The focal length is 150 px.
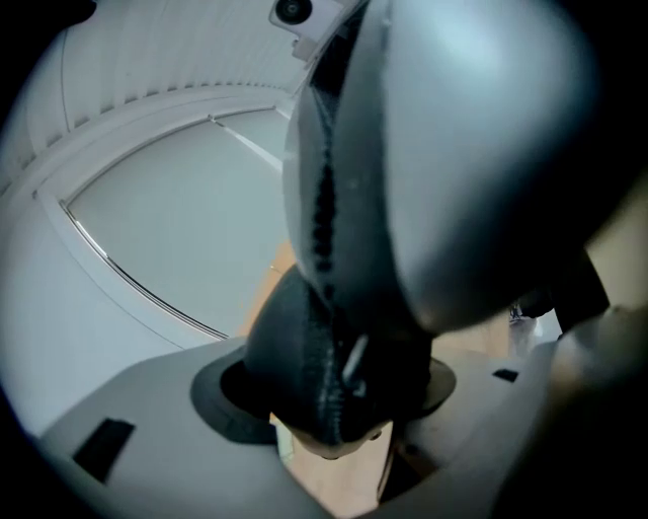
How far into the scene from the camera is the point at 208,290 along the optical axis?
2.340 feet

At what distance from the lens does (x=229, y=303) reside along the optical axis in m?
0.758

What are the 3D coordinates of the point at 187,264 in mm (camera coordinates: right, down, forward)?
(-777, 45, 697)

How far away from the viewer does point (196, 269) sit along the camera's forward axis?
72.2 cm

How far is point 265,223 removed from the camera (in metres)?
1.217

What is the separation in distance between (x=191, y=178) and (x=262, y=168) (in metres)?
0.784

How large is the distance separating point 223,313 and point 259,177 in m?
1.341

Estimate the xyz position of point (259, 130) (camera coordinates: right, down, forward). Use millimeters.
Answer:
(-969, -1879, 1797)

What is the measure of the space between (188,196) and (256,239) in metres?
0.628

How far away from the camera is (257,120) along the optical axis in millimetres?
1886

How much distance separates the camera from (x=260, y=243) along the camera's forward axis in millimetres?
1097

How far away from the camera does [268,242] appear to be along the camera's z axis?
1.147m

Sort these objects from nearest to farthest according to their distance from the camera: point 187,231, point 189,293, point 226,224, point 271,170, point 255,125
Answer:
point 189,293 < point 187,231 < point 226,224 < point 271,170 < point 255,125

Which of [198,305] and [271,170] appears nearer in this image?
[198,305]

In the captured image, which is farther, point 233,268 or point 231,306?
point 233,268

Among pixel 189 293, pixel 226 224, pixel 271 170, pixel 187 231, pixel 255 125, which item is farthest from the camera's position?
pixel 255 125

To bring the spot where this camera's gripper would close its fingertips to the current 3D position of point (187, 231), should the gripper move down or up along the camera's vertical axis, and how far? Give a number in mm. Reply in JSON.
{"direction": "up", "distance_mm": 209}

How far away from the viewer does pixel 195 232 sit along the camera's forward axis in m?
0.807

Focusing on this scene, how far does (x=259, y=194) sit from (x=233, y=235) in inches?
22.37

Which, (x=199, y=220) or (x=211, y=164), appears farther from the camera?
(x=211, y=164)

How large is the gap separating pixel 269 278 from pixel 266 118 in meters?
2.988

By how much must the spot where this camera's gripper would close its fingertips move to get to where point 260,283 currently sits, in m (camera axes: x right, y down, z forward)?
(-0.425, 0.124, 0.836)

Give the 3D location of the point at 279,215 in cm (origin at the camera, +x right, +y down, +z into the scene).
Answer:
(-41.6, -38.0, 136.7)

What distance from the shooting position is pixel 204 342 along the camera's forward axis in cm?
48.3

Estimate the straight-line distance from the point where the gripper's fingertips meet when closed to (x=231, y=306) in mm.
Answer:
867

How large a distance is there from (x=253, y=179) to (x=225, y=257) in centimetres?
92.4
